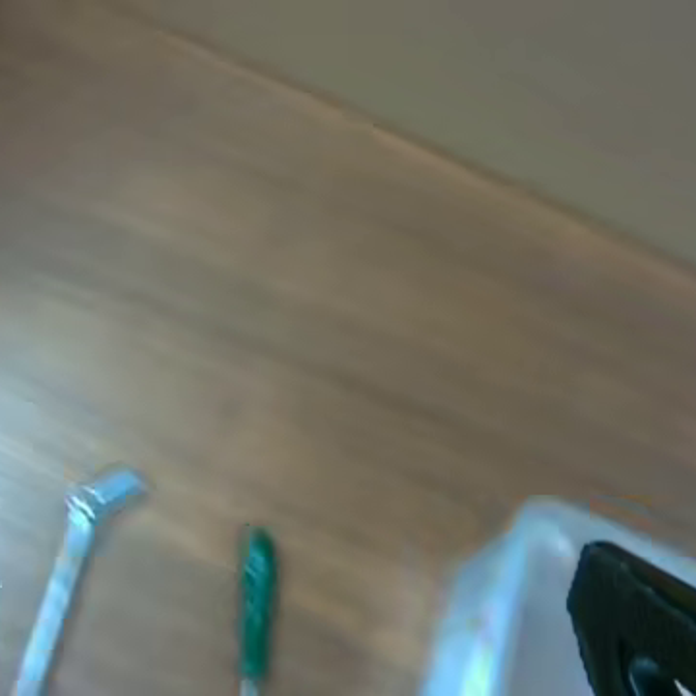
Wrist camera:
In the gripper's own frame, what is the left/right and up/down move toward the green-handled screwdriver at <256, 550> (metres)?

0.014 m left and 0.180 m down

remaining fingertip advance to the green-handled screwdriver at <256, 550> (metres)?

Approx. 0.193 m

